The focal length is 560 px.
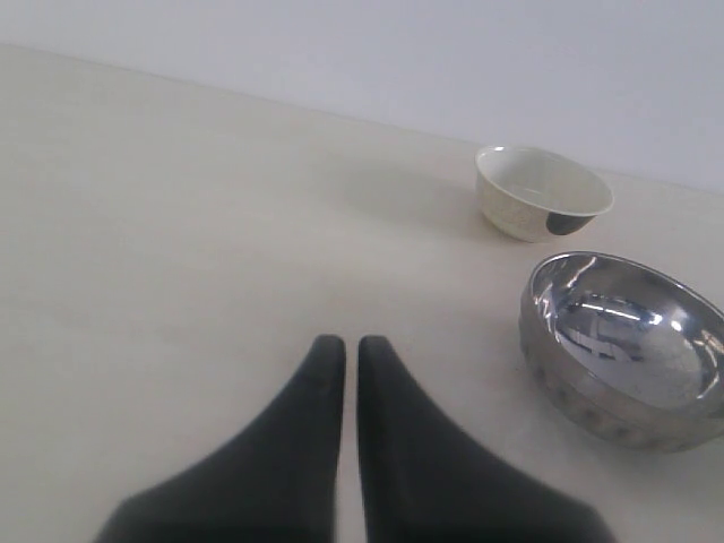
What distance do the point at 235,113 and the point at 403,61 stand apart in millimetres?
195

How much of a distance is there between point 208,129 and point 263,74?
0.118 metres

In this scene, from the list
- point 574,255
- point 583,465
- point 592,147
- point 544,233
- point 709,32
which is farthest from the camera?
point 592,147

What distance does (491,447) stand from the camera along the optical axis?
0.314 metres

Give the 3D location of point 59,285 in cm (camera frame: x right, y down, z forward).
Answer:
(-19.4, 2.5, 36.3)

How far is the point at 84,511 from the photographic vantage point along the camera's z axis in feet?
0.829

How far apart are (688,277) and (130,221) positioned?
1.537 feet

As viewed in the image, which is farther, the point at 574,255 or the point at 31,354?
the point at 574,255

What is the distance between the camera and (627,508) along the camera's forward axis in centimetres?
29.7

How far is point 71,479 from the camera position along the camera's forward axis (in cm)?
26.4

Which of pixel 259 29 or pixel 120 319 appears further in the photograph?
pixel 259 29

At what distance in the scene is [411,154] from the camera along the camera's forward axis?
23.92 inches

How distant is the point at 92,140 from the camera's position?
1.697 feet

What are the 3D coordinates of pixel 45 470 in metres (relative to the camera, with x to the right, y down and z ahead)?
(-0.148, 0.105, 0.265)

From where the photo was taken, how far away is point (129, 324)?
1.134 ft

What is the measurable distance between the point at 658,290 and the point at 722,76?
0.346m

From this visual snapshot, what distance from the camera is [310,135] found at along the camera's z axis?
605 millimetres

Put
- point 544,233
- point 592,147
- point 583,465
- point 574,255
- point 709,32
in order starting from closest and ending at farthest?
point 583,465 < point 574,255 < point 544,233 < point 709,32 < point 592,147

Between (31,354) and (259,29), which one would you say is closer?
(31,354)

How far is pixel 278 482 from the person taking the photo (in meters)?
0.061

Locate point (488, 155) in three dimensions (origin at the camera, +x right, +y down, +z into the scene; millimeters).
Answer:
(119, -84, 516)

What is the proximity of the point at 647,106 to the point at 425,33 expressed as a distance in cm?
26.1

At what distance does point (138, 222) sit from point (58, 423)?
18.1cm
